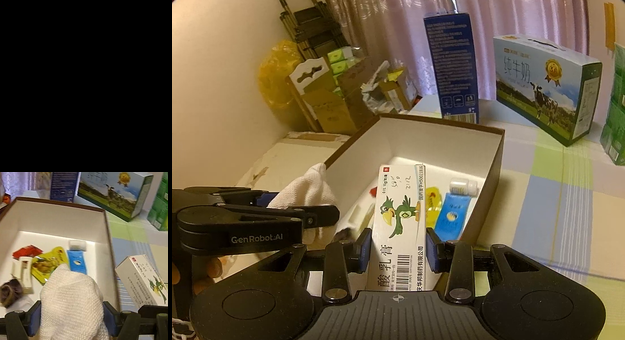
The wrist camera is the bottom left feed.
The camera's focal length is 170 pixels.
pixel <46, 337> depth estimate (metres): 0.117
the brown box at <109, 247> depth estimate (metres): 0.330
pixel <152, 214> depth estimate (metres): 0.672
pixel <47, 254> depth estimate (metres): 0.419
pixel <111, 243> depth estimate (metres): 0.332
pixel <138, 238> depth estimate (metres): 0.586
pixel <133, 295> vs pixel <44, 337> nearer: pixel <44, 337>
range the brown box at <109, 247> to pixel <111, 243> (metres): 0.010
